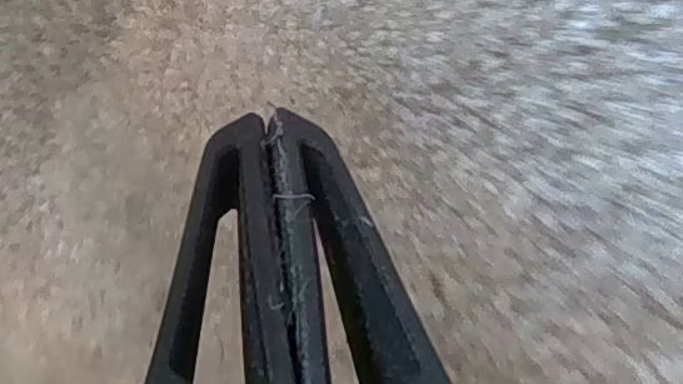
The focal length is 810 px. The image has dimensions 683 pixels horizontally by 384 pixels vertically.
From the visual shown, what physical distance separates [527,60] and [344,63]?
3.1cm

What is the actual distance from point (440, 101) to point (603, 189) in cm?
2.8

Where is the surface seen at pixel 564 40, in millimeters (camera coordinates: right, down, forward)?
(31, -22, 123)

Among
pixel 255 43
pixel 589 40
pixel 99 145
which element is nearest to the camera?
pixel 589 40

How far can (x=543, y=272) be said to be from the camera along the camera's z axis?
0.145 m

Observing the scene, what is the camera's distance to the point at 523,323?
15.1cm

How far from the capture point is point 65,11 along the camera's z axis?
0.172 metres

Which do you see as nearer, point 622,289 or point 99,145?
point 622,289

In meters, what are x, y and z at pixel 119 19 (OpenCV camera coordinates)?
(-0.047, -0.037, 0.165)

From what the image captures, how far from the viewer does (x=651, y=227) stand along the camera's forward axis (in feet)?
0.434

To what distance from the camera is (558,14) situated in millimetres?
121

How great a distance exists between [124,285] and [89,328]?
34 millimetres

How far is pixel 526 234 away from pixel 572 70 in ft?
0.100

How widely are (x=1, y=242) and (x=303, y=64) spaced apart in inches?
5.62

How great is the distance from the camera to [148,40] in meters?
0.164

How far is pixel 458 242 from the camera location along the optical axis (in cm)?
14.9

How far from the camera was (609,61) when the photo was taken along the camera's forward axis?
0.122m

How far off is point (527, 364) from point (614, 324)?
0.019 meters

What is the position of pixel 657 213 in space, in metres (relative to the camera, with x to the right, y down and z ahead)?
(0.046, 0.003, 0.131)

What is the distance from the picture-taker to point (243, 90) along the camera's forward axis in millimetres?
156

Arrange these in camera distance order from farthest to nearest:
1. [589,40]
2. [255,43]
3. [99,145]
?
[99,145]
[255,43]
[589,40]
